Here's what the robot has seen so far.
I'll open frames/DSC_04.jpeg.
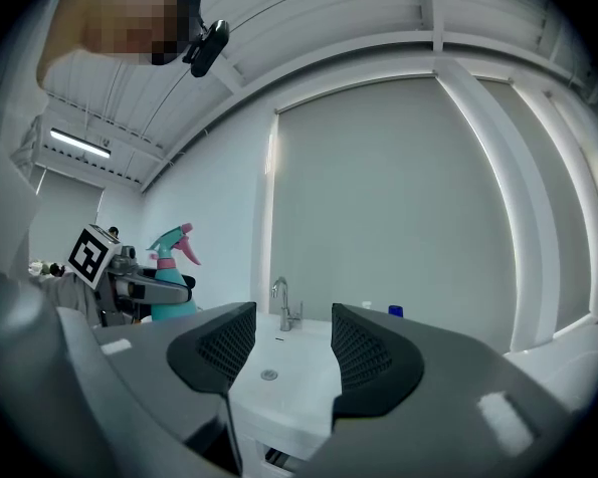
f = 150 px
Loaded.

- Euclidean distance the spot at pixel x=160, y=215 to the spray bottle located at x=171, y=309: 2711 mm
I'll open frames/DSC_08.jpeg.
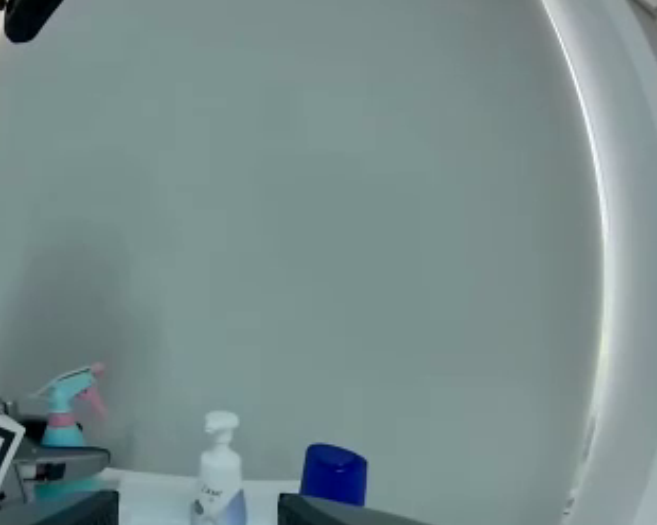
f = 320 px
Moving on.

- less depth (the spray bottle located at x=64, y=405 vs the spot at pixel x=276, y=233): The spray bottle located at x=64, y=405
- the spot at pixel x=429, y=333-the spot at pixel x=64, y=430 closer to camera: The spot at pixel x=64, y=430
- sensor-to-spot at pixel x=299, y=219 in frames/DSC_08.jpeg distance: 579 mm
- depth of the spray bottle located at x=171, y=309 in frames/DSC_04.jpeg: 169 mm
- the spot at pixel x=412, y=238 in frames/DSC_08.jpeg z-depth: 630 mm
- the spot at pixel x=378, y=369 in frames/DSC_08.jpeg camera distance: 570 mm
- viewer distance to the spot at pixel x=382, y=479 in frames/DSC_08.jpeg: 541 mm
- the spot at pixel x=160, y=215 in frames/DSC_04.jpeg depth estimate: 1892 mm
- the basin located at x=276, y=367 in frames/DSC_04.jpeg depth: 435 mm
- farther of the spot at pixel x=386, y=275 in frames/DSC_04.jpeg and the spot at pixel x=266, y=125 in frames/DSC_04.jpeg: The spot at pixel x=266, y=125 in frames/DSC_04.jpeg
